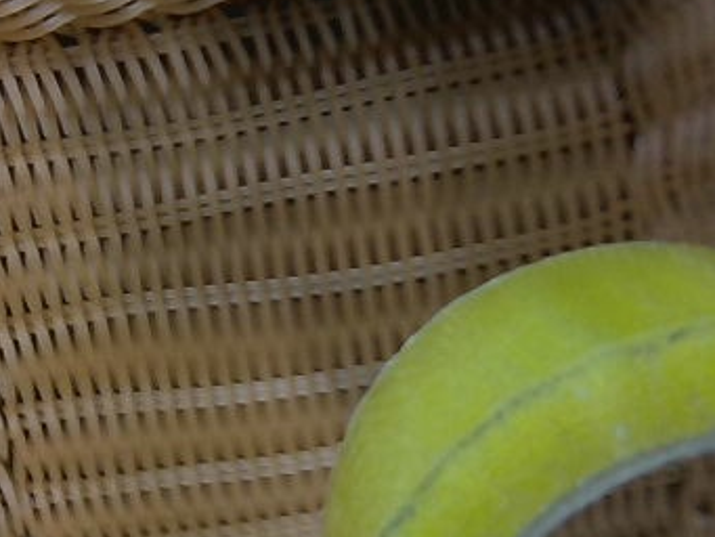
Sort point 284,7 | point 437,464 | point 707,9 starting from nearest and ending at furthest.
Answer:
point 437,464
point 707,9
point 284,7

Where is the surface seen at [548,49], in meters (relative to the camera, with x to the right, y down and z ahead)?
(0.048, -0.055, 0.248)

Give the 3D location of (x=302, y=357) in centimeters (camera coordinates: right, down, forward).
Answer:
(-1.4, 2.4, 25.7)

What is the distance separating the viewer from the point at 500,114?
249 millimetres

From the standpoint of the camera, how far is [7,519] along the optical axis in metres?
0.255

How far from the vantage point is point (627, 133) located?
252 millimetres

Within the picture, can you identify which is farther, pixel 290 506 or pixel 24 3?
pixel 290 506

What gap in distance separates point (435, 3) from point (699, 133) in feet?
0.233

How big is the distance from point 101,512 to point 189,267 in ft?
0.235

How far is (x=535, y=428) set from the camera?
11.6cm

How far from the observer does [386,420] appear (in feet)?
0.468

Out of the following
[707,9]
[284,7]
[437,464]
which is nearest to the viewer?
[437,464]

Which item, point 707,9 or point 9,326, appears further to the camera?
point 9,326

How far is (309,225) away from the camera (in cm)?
25.2

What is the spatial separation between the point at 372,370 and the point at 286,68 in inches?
3.21

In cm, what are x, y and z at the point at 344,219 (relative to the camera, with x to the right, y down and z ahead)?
(-0.3, -1.3, 25.2)

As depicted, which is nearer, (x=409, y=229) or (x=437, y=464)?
(x=437, y=464)

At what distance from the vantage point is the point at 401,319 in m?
0.255

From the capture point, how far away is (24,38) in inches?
9.43

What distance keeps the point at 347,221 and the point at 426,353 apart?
0.106 meters

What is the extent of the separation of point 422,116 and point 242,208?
0.052m

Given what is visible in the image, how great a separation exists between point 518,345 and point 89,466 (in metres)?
0.165

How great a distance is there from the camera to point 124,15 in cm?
23.6
